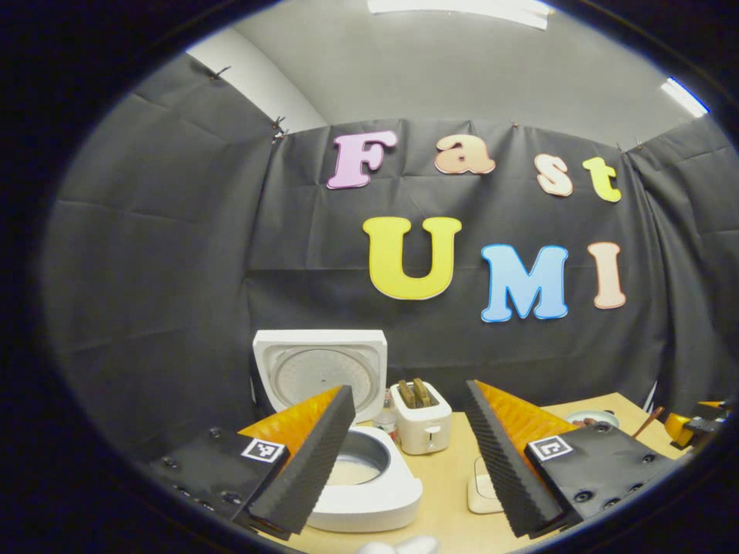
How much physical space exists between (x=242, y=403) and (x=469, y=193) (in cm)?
139.3

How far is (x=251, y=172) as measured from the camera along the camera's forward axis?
1001 millimetres

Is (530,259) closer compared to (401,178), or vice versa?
(530,259)

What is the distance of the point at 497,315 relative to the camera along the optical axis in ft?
2.65

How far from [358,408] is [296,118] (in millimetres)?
2983

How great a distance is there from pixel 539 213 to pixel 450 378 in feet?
2.75

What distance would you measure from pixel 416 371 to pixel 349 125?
1.35 m

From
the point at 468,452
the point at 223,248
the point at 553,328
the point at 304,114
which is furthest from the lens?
the point at 304,114

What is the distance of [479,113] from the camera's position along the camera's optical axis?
6.360 ft

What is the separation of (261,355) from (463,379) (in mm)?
746

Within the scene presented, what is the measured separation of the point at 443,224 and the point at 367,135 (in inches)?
25.71

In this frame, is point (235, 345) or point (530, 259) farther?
point (235, 345)

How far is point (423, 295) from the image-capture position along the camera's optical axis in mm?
870

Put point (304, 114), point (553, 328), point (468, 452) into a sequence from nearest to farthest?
point (468, 452), point (553, 328), point (304, 114)

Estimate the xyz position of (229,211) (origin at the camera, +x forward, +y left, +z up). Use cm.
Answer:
(90.2, 61.6, 31.1)

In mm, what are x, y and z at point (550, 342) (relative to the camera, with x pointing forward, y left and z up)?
(735, -695, -294)

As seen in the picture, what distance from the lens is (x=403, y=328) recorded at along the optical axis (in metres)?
0.88

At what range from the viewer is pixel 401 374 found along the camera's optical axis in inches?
34.37

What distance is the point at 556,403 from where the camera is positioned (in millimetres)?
689

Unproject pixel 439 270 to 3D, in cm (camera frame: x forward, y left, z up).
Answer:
(86.1, -25.1, 2.7)

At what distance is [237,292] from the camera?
3.149 ft

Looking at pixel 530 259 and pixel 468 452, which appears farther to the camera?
pixel 530 259

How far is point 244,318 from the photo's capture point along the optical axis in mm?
983
